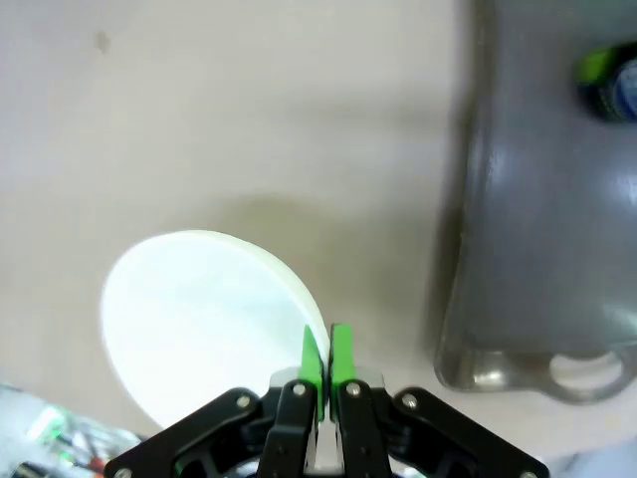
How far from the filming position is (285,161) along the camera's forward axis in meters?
0.21

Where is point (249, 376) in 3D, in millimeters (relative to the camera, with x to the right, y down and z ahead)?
(-36, 64, 168)

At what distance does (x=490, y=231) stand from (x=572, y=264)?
0.07 m

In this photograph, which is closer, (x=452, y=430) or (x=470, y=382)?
(x=452, y=430)

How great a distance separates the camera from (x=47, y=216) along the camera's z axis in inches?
9.27

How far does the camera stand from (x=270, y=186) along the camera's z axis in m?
0.21

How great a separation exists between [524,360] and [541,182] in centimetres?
12.9

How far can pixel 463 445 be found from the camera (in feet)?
0.25

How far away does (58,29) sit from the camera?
0.18 m

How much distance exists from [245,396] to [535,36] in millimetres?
236

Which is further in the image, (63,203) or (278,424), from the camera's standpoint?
(63,203)

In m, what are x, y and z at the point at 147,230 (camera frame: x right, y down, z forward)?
(-0.122, -0.011, 0.231)

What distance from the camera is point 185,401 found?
16.3 cm

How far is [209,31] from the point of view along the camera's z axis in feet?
0.61

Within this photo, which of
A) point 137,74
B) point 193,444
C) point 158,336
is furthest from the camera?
point 137,74

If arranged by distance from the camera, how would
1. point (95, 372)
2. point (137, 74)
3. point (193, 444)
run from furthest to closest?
point (95, 372) > point (137, 74) > point (193, 444)

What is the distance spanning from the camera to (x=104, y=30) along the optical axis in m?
0.19

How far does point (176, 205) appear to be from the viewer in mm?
223

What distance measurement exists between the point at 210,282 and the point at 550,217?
0.20 metres

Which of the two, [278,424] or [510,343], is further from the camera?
[510,343]

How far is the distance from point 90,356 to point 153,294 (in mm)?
202

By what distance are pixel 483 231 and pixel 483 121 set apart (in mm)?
66

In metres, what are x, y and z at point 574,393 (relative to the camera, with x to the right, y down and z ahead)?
(0.189, 0.111, 0.210)
